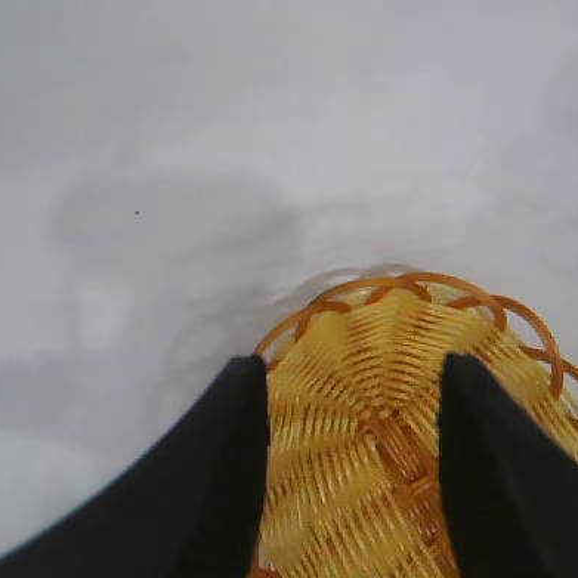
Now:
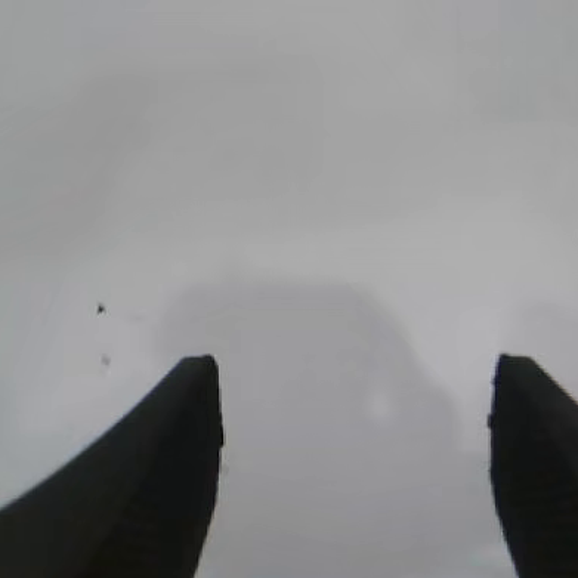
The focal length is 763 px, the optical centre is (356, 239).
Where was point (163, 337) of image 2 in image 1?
out of view
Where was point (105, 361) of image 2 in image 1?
out of view
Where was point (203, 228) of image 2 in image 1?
out of view
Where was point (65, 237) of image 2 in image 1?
out of view
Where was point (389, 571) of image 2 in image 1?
out of view
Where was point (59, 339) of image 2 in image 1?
out of view
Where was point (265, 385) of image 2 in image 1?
out of view
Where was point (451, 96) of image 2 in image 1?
out of view
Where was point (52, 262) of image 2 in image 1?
out of view
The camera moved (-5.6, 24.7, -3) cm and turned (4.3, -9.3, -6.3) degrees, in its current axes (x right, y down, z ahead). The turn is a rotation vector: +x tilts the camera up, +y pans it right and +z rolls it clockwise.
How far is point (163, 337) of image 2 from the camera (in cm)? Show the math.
Same point in image 1: out of view, so can't triangulate
Depth ≈ 28.9 cm
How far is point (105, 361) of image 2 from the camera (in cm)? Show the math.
Same point in image 1: out of view, so can't triangulate
Depth ≈ 29.0 cm
